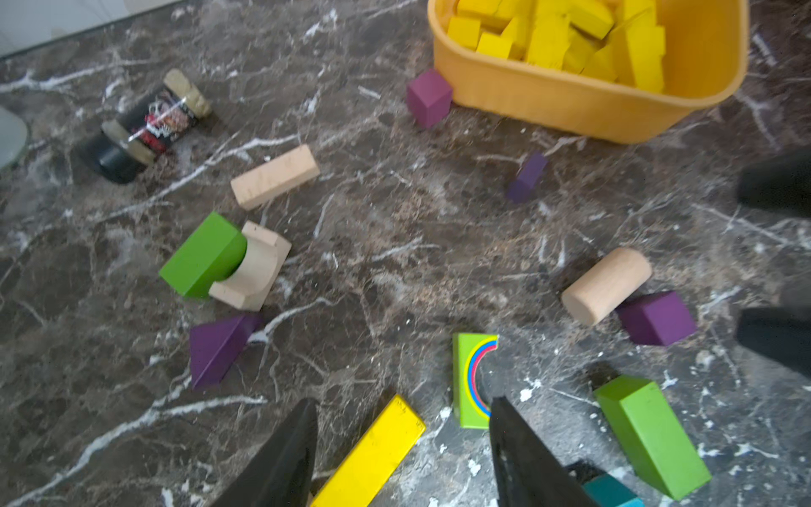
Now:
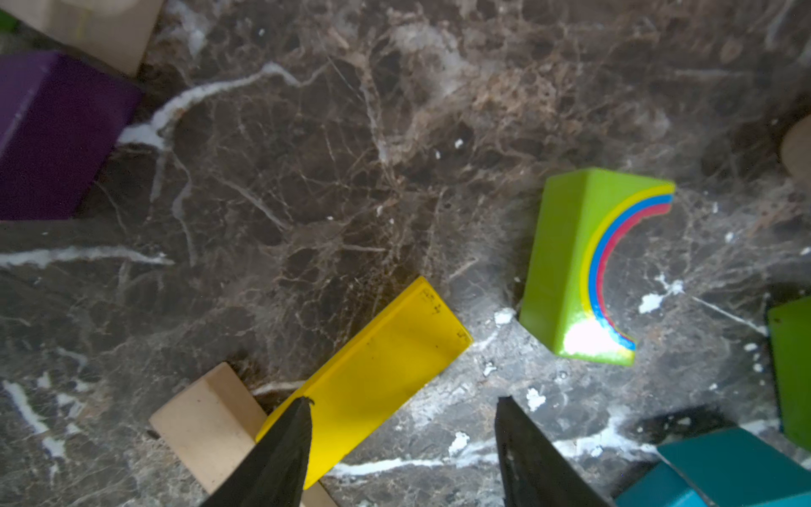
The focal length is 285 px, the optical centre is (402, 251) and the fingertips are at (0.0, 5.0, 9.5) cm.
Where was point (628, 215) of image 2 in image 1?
[478, 353]
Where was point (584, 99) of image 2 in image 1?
[463, 294]
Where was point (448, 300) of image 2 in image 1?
[413, 406]
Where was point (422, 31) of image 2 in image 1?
[385, 276]
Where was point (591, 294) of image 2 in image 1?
[471, 393]
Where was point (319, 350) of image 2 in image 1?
[343, 446]
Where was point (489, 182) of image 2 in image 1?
[425, 338]
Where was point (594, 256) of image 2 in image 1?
[468, 374]
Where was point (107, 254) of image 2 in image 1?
[233, 400]
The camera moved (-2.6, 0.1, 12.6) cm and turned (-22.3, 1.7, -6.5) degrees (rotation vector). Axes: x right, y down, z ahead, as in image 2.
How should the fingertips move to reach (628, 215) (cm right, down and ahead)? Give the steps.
In image 1: (478, 353)
Lens distortion: small
Corrected for the turn = (478, 353) rotated by (22.3, -1.7, 6.5) degrees = (459, 245)
Parallax in x = 459 - 628 = -169 px
Pixels from centre = 459 - 402 = 57 px
Depth = (focal length * move right - pixels from centre * move ahead) / parallax = (285 * (-2.6) - 57 * 12.6) / (-169) = (-741 - 718.2) / (-169) = -1459.2 / (-169) = 8.6 cm
Right of the camera = (x - centre x) * depth / focal length = (628 - 402) * 8.6 / 285 = 6.8 cm
Down from the camera = (y - centre y) * depth / focal length = (215 - 251) * 8.6 / 285 = -1.1 cm
Offset = (right, down, depth) - fingertips = (6.8, -1.1, 8.6) - (0.0, 5.0, 9.5) = (6.8, -6.1, -0.9) cm
Between the fingers? no
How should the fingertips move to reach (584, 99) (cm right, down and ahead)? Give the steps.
In image 1: (463, 294)
Lens distortion: small
Corrected for the turn = (463, 294) rotated by (22.3, -1.7, 6.5) degrees = (456, 188)
Parallax in x = 456 - 584 = -128 px
Pixels from centre = 456 - 402 = 54 px
Depth = (focal length * move right - pixels from centre * move ahead) / parallax = (285 * (-2.6) - 54 * 12.6) / (-128) = (-741 - 680.4) / (-128) = -1421.4 / (-128) = 11.1 cm
Right of the camera: about 7.1 cm
Down from the camera: about -5.6 cm
Offset = (right, down, depth) - fingertips = (7.1, -5.6, 11.1) - (0.0, 5.0, 9.5) = (7.1, -10.6, 1.6) cm
Between the fingers? no
